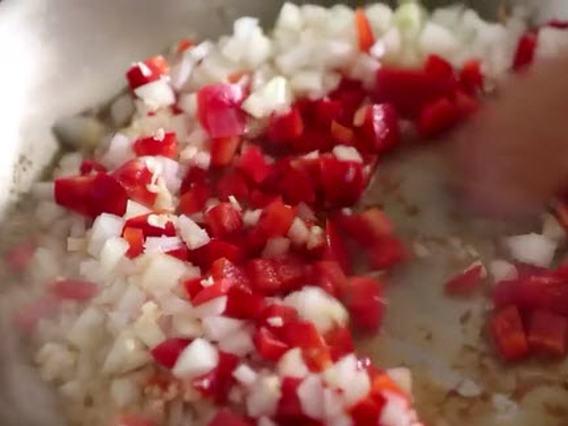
- Quick one: depth of the white onion piece @ (317,307)? Round it.
- 0.31 m
- Please tell me the depth of the surface at (71,91) as seen from the camera. Round it.
- 0.35 m
- Is distance camera to the diced red bell pepper @ (410,89) smaller than 0.7 m? Write 1 for yes and 0 for no.
- 1
- What's the depth to the surface at (231,363)? Round it.
- 0.30 m
